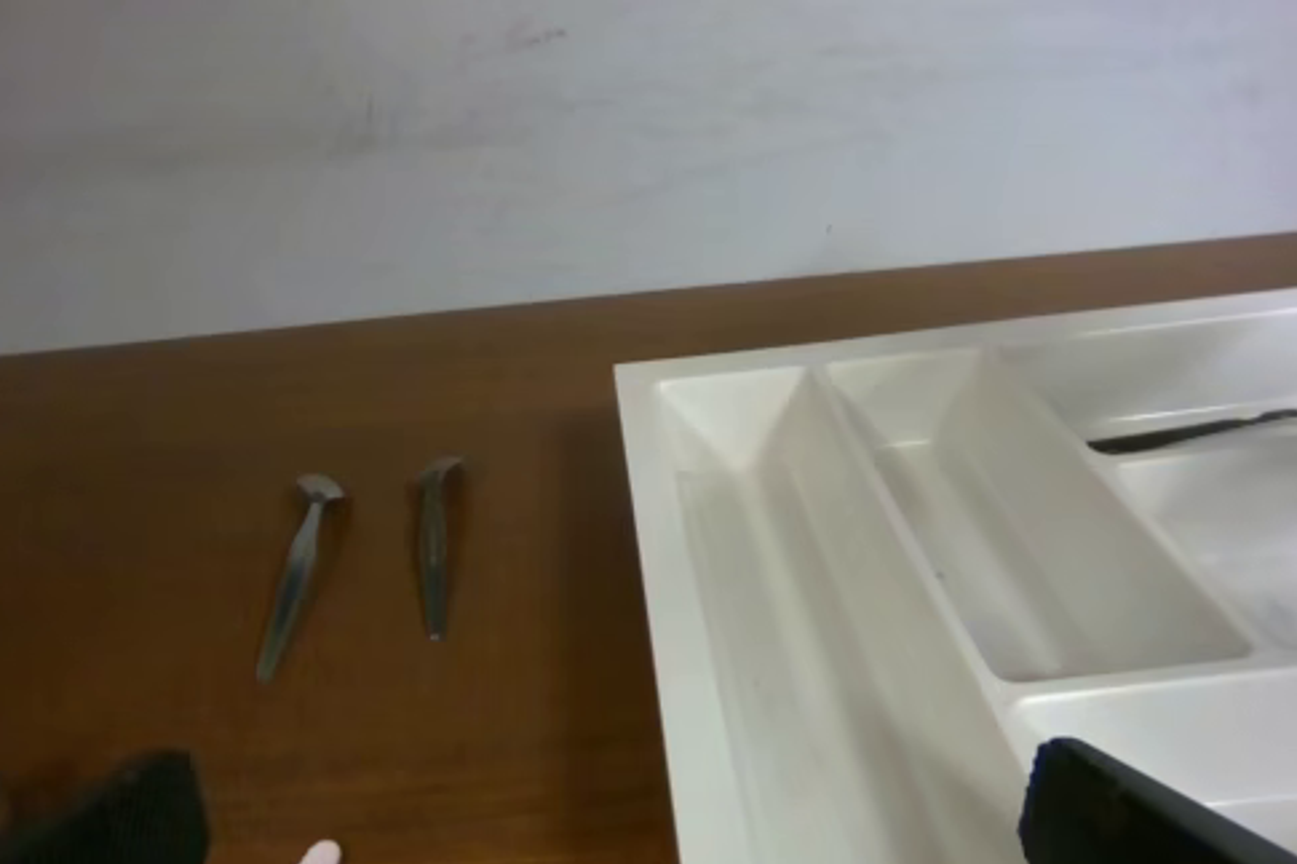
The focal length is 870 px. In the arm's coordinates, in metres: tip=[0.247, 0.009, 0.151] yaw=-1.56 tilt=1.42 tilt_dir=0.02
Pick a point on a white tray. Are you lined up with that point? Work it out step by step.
White tray: at (1012, 629)
Going straight down, the gripper lands: below the image
Gap right in the image ≈ 0.136 m
Gap up in the image ≈ 0.181 m
Image right, in the arm's axes = (cos(yaw), sin(yaw)) = (cos(-1.56), sin(-1.56)) = (0.011, -1.000)
Image up, in the arm's axes = (-sin(yaw), cos(yaw)) = (1.000, 0.011)
Move = gap right × image right + gap up × image up = 0.136 × (0.011, -1.000) + 0.181 × (1.000, 0.011) = (0.182, -0.134) m
Goal = tip + move = (0.247, 0.009) + (0.182, -0.134) = (0.429, -0.125) m
Distance to move = √(0.182² + (-0.134)²) = 0.226 m
Lined up (within 0.02 m)? 0.226 ≥ 0.02, so no
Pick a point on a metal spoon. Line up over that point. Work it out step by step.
Metal spoon: at (316, 485)
Going straight down, the gripper lands: below the image
Gap right in the image ≈ -0.168 m
Gap up in the image ≈ 0.300 m
Image right, in the arm's axes = (cos(yaw), sin(yaw)) = (cos(-1.56), sin(-1.56)) = (0.011, -1.000)
Image up, in the arm's axes = (-sin(yaw), cos(yaw)) = (1.000, 0.011)
Move = gap right × image right + gap up × image up = -0.168 × (0.011, -1.000) + 0.300 × (1.000, 0.011) = (0.298, 0.171) m
Goal = tip + move = (0.247, 0.009) + (0.298, 0.171) = (0.545, 0.180) m
Distance to move = √(0.298² + 0.171²) = 0.344 m
Already lined up (within 0.02 m)? 0.344 ≥ 0.02, so no
